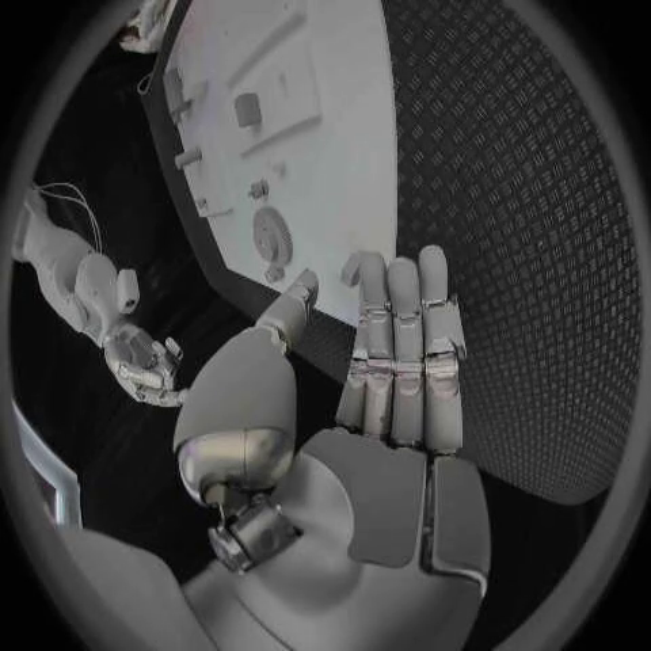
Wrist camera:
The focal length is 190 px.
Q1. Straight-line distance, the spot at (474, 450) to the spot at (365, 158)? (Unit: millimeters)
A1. 314

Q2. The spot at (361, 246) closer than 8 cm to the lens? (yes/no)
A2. no

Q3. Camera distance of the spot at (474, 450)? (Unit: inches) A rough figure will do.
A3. 8

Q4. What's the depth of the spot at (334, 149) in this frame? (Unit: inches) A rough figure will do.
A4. 4

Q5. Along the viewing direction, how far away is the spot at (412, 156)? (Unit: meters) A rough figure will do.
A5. 0.09

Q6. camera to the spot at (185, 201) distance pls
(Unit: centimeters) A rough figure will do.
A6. 37

